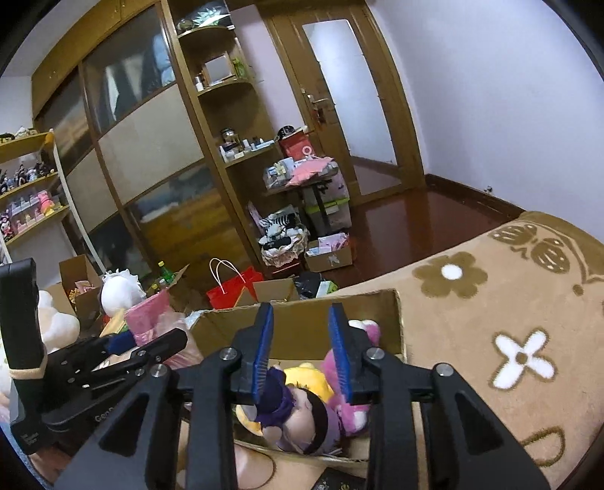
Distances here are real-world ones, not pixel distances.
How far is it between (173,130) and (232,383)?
1.315 meters

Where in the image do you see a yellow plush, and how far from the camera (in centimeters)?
(310, 377), 20.5 centimeters

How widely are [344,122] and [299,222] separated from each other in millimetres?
945

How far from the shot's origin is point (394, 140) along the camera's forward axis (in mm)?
1693

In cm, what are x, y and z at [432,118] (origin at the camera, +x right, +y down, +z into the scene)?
(103.0, -103.4, 140.4)

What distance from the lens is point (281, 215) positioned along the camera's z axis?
1.374 meters

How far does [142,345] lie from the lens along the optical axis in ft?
0.541

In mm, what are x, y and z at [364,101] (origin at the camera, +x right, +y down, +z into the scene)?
(507, -1205, 1554)

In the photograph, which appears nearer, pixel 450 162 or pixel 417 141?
pixel 450 162

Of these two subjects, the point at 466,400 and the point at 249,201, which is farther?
the point at 249,201

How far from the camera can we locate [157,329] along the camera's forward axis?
177 millimetres

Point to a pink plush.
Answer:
(373, 333)

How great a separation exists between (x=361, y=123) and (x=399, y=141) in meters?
0.365

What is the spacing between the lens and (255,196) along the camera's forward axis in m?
1.421

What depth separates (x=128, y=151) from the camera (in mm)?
978

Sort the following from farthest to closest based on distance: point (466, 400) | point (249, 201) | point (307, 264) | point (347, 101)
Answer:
point (347, 101) → point (249, 201) → point (307, 264) → point (466, 400)

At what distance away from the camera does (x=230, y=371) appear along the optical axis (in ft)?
0.228

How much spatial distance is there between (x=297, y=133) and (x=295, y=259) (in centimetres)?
87.7

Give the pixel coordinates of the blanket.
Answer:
(510,320)

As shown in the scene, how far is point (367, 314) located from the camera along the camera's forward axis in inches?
8.25
